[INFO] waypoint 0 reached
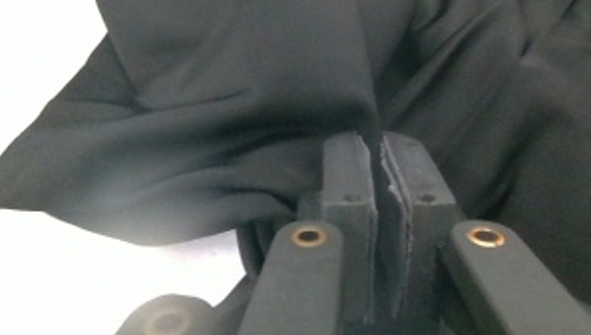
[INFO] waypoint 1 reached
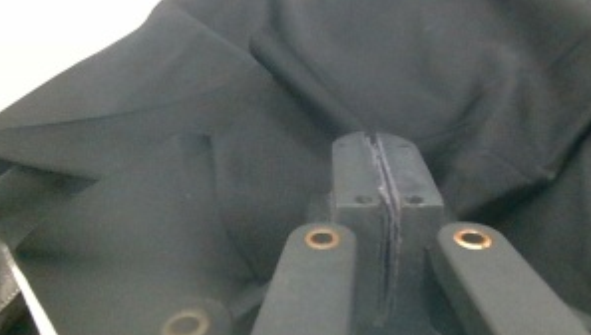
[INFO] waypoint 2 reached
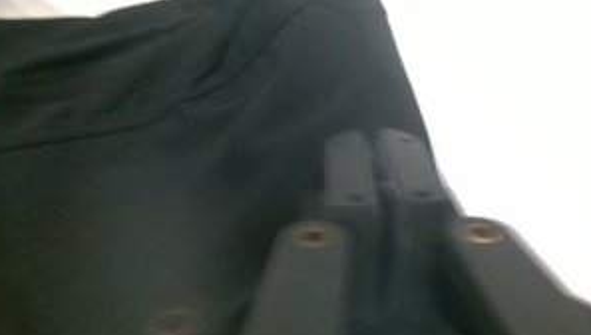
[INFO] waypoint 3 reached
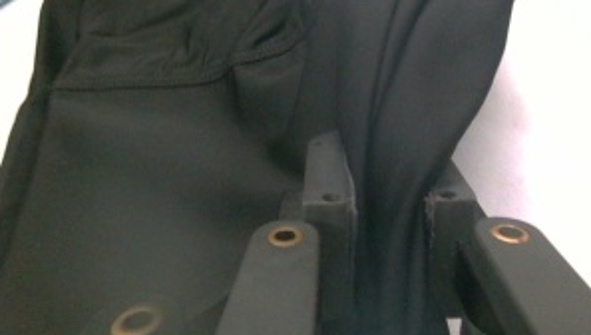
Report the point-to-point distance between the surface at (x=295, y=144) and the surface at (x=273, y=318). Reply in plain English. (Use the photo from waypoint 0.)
Going straight from the surface at (x=295, y=144) to the surface at (x=273, y=318) covers 6.6 centimeters.
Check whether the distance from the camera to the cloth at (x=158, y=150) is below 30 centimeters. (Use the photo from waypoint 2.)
Yep
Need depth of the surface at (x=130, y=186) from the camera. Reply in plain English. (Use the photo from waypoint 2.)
Measured from the camera, the surface at (x=130, y=186) is 16.1 centimeters away.
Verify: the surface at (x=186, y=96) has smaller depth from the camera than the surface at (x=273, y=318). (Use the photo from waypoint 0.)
Nope
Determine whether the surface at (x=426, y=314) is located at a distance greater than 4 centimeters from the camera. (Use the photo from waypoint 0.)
Yep
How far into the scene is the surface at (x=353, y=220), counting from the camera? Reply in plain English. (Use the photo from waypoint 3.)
The camera depth at the surface at (x=353, y=220) is 7.9 centimeters.
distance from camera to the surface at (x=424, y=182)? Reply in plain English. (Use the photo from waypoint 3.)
The surface at (x=424, y=182) appears at a camera distance of 8.6 centimeters.
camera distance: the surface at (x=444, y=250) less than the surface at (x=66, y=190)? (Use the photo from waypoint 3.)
Yep
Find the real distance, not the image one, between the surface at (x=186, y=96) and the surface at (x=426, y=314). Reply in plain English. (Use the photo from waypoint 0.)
The surface at (x=426, y=314) lies at a distance from the surface at (x=186, y=96) of about 8.9 centimeters.
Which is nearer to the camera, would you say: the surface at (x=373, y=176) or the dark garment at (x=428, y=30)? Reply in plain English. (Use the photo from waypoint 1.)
Comparing the surface at (x=373, y=176) with the dark garment at (x=428, y=30), the nearer to the camera is the surface at (x=373, y=176).
